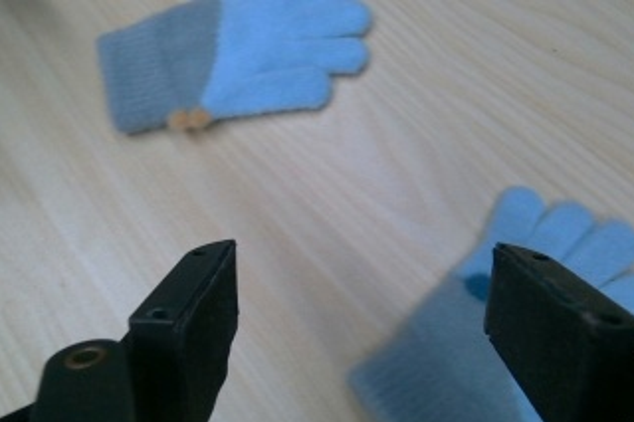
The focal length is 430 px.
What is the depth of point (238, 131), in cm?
21.3
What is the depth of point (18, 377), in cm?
18.2
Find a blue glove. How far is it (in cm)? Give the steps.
Pixel: (222, 58)
Opposite edges: (105, 79), (359, 37)
Span in pixels = sqrt((359 - 105)^2 + (79 - 37)^2) = 257 px
Physical span: about 12.6 cm
Depth = focal length * physical span / span in pixels = 430 * 12.6 / 257 = 21.1 cm
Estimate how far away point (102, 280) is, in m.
0.193
